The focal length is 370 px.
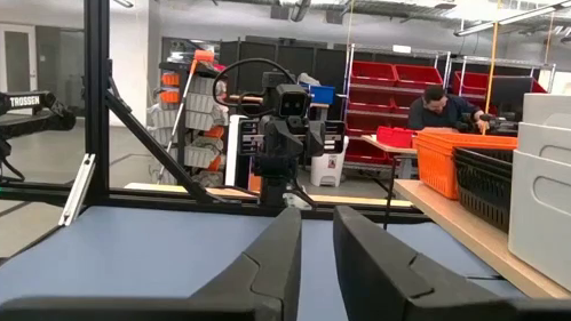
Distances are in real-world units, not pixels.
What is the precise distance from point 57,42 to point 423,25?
183.50 inches

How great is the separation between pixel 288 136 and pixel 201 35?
190.03 inches

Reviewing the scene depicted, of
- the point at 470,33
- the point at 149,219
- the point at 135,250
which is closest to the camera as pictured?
the point at 135,250

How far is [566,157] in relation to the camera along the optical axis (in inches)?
8.69

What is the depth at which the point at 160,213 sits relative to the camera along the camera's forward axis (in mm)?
704

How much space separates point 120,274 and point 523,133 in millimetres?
472

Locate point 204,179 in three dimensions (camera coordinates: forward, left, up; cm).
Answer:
(297.5, 65.7, -15.6)

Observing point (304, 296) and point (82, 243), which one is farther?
point (82, 243)

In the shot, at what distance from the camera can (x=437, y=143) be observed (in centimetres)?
42.4

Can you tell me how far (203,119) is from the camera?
269.3 centimetres

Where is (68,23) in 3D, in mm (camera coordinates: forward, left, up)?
(4582, 2755, 1739)

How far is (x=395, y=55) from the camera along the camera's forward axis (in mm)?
4109

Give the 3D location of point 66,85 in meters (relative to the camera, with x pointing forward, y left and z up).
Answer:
(4.660, 2.808, 0.970)

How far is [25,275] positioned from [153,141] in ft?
1.044

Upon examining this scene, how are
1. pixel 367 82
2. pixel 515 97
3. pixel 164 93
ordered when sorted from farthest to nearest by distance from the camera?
1. pixel 367 82
2. pixel 515 97
3. pixel 164 93

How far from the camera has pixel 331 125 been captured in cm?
63.2

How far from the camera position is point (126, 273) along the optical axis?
0.483 metres

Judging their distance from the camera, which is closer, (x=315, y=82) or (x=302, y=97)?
(x=302, y=97)

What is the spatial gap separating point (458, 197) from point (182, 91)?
7.797ft

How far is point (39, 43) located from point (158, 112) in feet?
10.548

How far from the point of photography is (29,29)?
14.983 feet

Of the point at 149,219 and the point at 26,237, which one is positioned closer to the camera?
the point at 26,237

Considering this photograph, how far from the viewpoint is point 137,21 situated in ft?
15.740
